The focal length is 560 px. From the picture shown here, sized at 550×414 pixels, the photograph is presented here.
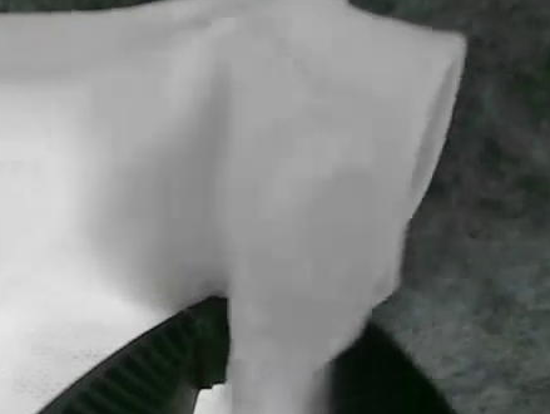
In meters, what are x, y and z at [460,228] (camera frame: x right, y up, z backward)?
(0.037, -0.004, -0.114)

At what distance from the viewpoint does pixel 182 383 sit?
0.103 m

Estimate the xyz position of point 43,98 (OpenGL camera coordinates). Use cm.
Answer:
(-3.9, 1.8, -9.5)

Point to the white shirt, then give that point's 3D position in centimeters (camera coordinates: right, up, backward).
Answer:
(39, 220), at (-4.6, -0.3, -10.9)

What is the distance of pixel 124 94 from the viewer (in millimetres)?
95

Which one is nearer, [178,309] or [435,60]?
[435,60]

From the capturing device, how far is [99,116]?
0.320 feet

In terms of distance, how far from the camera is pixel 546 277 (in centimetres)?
12.1

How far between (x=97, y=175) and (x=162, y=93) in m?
0.021

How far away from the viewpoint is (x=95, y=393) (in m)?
0.094

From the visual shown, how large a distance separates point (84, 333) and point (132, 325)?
0.037 ft

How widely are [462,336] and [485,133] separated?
0.051 m

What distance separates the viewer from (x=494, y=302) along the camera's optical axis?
0.408 feet

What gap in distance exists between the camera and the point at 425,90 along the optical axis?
0.304 feet

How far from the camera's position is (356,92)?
0.308 ft

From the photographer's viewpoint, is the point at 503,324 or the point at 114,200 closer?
the point at 114,200
